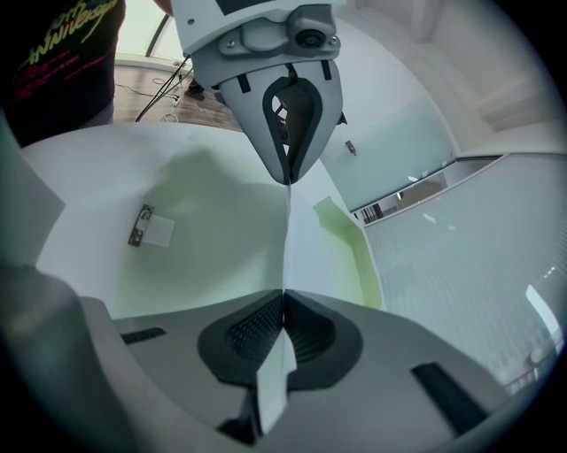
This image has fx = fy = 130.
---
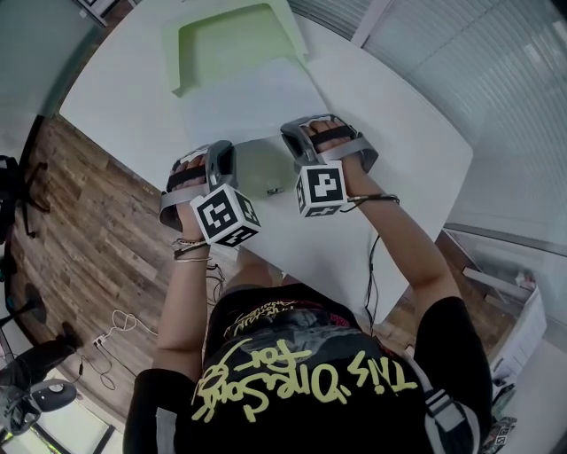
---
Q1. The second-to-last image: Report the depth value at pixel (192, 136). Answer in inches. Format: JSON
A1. {"value_in": 4.9}

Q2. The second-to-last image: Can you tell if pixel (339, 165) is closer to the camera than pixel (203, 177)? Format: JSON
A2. {"value": false}

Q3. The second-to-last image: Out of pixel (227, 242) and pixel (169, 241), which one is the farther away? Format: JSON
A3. {"value": "pixel (227, 242)"}

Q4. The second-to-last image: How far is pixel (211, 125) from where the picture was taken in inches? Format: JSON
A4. {"value_in": 42.8}

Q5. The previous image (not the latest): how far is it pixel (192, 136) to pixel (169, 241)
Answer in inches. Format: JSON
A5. {"value_in": 5.0}

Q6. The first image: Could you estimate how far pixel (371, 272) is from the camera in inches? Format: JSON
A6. {"value_in": 12.1}

